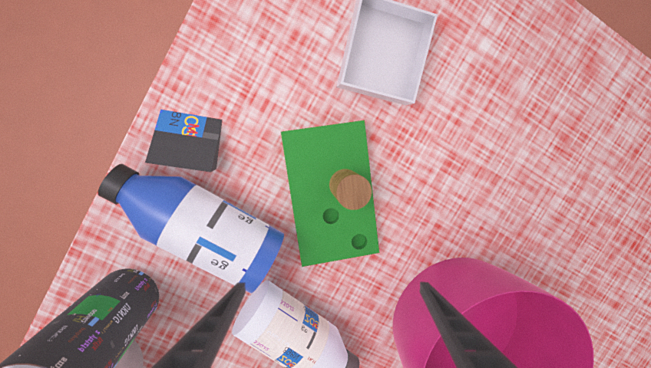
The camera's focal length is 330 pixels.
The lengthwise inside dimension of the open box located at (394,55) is 71 mm.
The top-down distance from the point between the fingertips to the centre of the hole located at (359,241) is 65 mm.
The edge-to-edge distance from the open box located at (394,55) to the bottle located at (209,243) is 134 mm.
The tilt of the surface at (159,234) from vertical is 68°.
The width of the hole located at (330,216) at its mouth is 15 mm.
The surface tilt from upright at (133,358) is 7°.
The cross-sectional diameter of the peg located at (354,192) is 28 mm.
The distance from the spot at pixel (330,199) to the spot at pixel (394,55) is 143 mm.
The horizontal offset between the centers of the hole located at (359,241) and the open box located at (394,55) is 173 mm.
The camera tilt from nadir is 12°.
